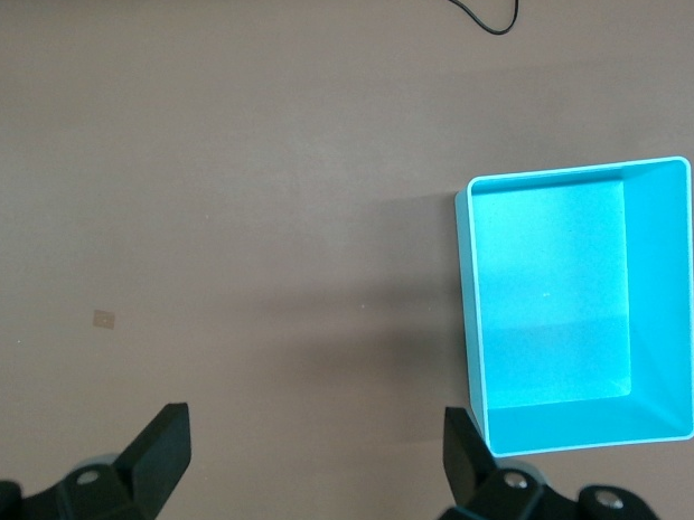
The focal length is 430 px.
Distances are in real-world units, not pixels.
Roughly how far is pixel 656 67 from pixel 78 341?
850 mm

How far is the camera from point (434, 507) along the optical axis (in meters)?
0.602

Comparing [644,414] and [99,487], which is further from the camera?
[644,414]

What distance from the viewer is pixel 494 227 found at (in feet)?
1.874

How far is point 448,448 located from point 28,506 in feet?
0.381

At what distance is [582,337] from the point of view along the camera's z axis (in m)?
0.581

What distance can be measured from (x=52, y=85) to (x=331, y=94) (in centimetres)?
36.8

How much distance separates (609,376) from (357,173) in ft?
1.443

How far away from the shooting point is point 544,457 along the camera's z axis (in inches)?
23.35

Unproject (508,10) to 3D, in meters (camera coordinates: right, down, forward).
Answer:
(0.208, -0.321, 0.550)

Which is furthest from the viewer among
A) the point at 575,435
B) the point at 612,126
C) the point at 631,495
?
the point at 612,126

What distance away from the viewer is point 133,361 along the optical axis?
593 mm

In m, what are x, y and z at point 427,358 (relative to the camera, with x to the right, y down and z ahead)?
(0.108, 0.133, 0.586)

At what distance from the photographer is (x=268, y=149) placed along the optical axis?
568mm

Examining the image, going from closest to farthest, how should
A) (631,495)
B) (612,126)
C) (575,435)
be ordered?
(631,495), (575,435), (612,126)

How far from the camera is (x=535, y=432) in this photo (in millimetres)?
530

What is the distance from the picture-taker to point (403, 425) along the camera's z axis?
59.4 cm

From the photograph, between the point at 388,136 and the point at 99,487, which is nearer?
the point at 99,487

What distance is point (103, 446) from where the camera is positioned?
603 millimetres

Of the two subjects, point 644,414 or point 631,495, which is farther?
point 644,414

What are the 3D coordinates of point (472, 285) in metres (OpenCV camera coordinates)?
(0.145, 0.030, 0.499)

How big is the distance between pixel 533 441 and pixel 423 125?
0.414m

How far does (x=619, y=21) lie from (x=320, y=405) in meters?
0.638
